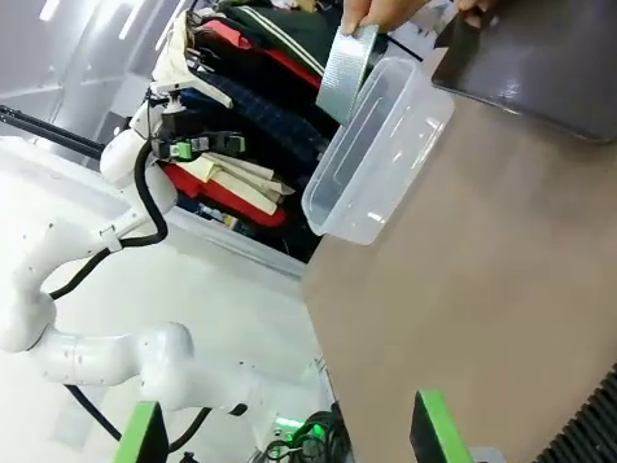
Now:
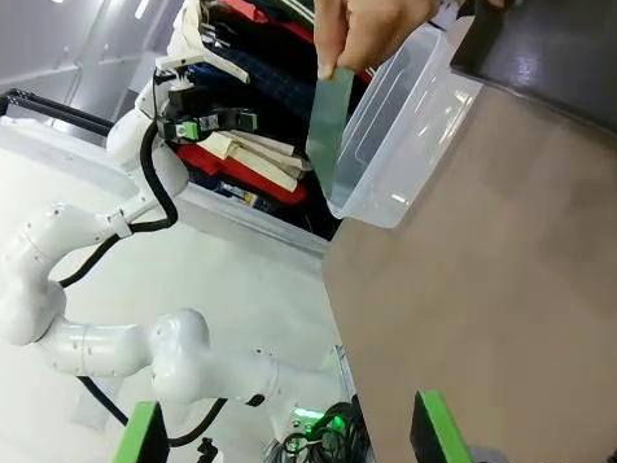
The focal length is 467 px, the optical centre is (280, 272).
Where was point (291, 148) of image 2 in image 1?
[270, 172]
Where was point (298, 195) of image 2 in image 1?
[277, 218]
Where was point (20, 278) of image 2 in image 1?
[14, 287]
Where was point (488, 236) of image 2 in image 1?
[456, 248]
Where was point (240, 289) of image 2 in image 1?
[219, 309]
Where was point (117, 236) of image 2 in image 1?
[107, 250]
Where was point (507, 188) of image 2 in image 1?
[474, 205]
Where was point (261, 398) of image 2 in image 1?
[244, 408]
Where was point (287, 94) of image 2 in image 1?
[268, 120]
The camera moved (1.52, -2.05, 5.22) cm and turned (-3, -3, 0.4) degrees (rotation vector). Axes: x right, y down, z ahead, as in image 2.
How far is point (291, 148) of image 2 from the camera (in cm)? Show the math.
Match in image 1: (270, 172)
Lens distortion: small
With the camera's turn undone = (270, 172) rotated by (3, 3, -0.4) degrees = (294, 146)
Shift in x = 294 - 291 = 3 px, too small to triangulate
Estimated depth ~ 194.4 cm
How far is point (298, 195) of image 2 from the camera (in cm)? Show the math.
Match in image 1: (277, 218)
Lens distortion: small
With the camera's turn undone = (277, 218) rotated by (3, 3, -0.4) degrees = (301, 193)
Shift in x = 301 - 298 = 3 px, too small to triangulate
Estimated depth ~ 209.6 cm
